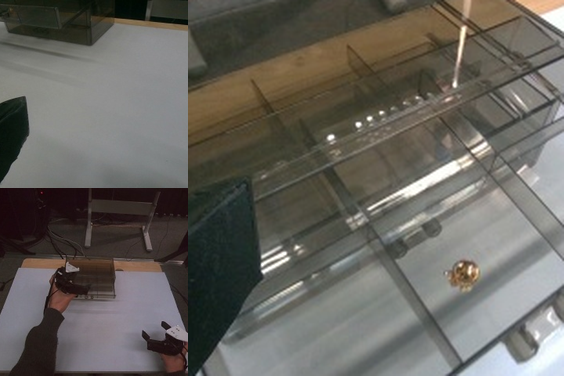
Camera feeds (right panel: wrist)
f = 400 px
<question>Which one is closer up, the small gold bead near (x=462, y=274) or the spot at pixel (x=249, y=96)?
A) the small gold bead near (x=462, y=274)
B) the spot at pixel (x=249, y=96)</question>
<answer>A) the small gold bead near (x=462, y=274)</answer>
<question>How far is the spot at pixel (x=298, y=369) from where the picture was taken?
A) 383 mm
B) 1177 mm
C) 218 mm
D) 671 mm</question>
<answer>C) 218 mm</answer>
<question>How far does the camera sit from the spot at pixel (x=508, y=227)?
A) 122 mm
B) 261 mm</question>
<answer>B) 261 mm</answer>
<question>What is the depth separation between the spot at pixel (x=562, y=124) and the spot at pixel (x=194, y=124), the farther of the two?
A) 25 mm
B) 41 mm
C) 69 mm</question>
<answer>B) 41 mm</answer>
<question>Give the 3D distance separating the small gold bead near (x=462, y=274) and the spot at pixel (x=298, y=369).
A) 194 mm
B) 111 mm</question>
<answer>B) 111 mm</answer>
